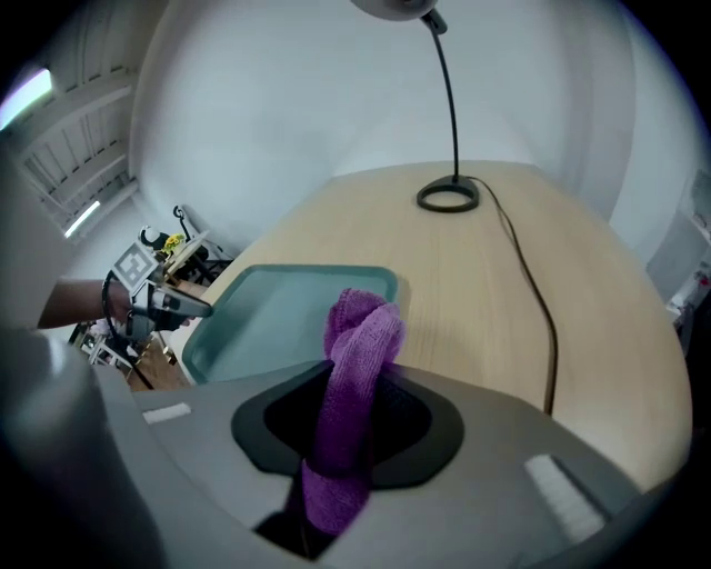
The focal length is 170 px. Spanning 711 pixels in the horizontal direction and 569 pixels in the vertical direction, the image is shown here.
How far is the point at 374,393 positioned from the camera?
84mm

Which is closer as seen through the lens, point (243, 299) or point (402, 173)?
point (243, 299)

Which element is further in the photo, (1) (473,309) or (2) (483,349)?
(1) (473,309)

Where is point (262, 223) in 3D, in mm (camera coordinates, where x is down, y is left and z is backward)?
(-508, 820, -1347)

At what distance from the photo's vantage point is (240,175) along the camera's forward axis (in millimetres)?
1022

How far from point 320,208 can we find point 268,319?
1.270ft

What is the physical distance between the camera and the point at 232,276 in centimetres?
35.8

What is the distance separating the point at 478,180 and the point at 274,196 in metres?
1.222

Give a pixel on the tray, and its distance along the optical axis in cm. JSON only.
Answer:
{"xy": [278, 311], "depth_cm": 23.4}

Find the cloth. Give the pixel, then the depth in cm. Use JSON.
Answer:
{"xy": [359, 366], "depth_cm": 8.7}

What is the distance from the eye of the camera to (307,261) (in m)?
0.306

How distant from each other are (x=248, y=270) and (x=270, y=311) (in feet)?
0.524

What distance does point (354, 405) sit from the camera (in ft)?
0.264

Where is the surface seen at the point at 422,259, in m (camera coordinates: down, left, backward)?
(-0.031, -0.099, -0.231)

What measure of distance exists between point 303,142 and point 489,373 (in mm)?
1126

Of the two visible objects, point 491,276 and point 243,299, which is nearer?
point 491,276

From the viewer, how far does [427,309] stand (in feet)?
0.580

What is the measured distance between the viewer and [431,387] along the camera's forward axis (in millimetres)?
63

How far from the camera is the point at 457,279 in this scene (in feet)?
0.626
